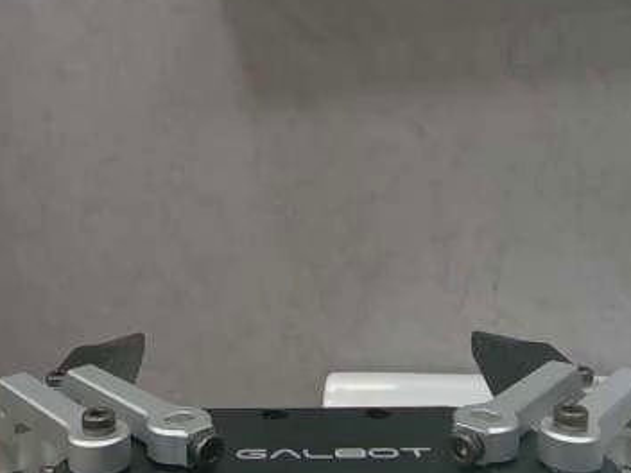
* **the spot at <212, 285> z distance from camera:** 0.642 m.
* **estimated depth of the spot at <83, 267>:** 0.665 m.
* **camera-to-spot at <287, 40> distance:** 0.571 m.
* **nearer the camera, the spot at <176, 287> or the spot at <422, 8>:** The spot at <422, 8>.
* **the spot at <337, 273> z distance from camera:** 0.614 m.
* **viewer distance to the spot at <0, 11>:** 0.616 m.
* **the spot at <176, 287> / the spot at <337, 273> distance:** 0.153 m.
